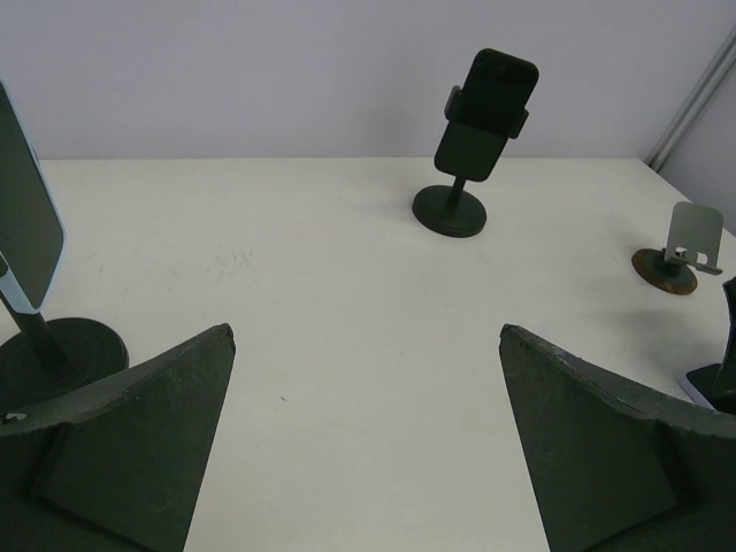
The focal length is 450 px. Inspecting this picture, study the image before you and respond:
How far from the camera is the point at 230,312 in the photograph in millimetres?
491

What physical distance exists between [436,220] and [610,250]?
28.0 cm

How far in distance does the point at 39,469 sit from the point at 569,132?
37.14 inches

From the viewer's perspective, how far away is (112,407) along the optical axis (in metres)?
0.081

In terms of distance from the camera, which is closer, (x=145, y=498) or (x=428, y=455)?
(x=145, y=498)

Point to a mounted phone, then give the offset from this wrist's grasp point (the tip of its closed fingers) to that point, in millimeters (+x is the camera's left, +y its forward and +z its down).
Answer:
(25, 229), offset (220, 137, -52)

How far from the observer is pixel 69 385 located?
0.388 metres

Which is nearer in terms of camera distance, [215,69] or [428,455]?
[428,455]

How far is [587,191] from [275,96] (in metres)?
0.560

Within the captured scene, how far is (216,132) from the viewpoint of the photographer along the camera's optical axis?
0.668 meters

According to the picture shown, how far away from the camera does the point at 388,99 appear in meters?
0.704

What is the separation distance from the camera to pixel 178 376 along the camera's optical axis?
0.355 feet

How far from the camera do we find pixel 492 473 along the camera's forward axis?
1.342 ft

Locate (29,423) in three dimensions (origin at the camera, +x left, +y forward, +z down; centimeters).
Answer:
(5.4, 7.1, 2.2)

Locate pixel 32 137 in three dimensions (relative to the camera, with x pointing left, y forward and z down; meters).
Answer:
(0.458, 0.605, -0.198)

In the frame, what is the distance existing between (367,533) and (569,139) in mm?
790

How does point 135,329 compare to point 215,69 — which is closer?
point 135,329

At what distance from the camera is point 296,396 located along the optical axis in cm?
43.3
